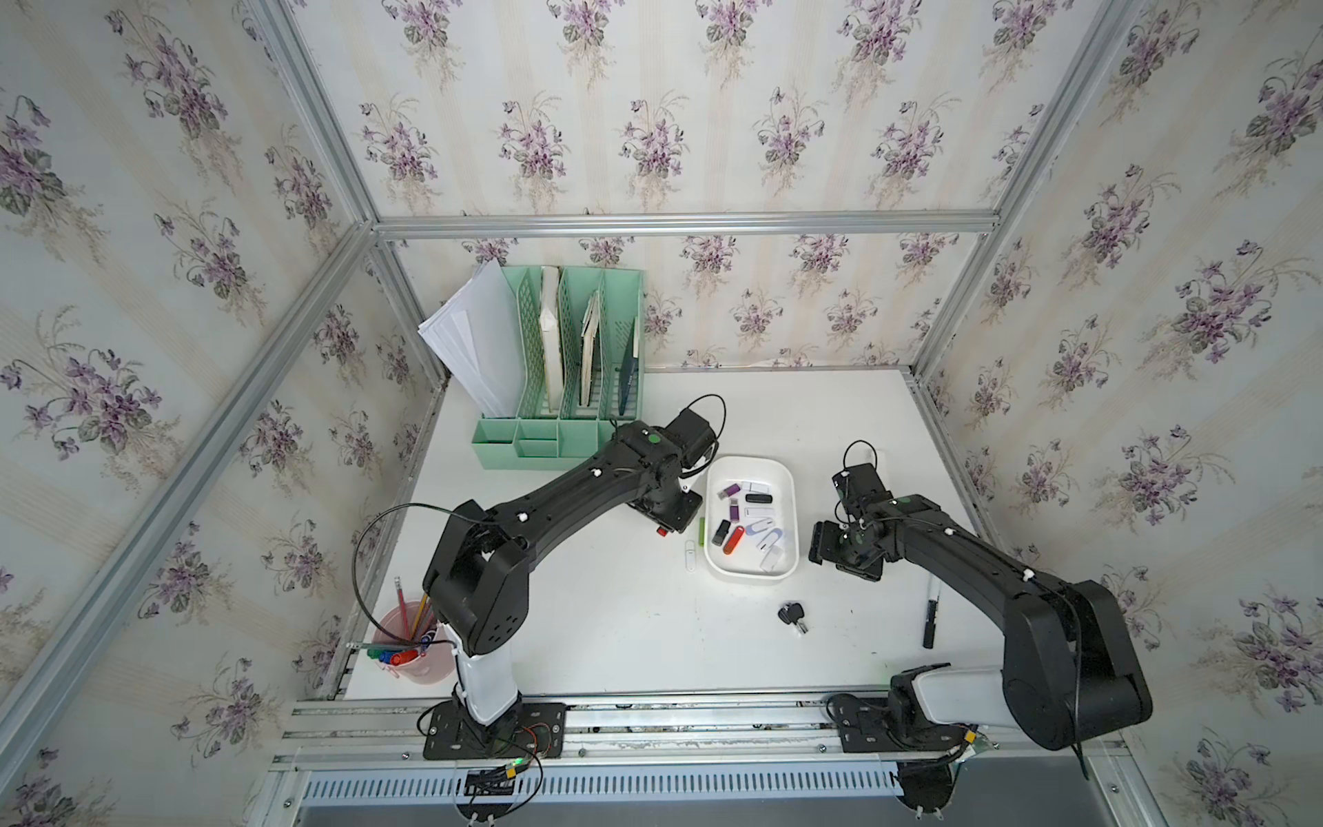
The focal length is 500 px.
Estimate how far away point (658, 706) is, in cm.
77.7
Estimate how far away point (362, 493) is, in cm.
96.4
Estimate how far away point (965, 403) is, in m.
1.118
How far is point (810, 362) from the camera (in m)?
1.273
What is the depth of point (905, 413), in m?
1.184
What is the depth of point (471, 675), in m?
0.549
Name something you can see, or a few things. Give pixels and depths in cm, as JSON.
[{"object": "red usb stick", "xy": [730, 545], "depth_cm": 93.6}, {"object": "white storage box", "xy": [751, 522], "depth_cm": 96.3}, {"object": "lilac white usb drive", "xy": [765, 544], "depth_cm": 93.1}, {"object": "lilac white swivel usb", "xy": [752, 528], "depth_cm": 95.6}, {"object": "dark grey usb drive", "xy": [723, 527], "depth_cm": 95.5}, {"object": "brown edge book", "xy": [589, 338], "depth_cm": 99.8}]
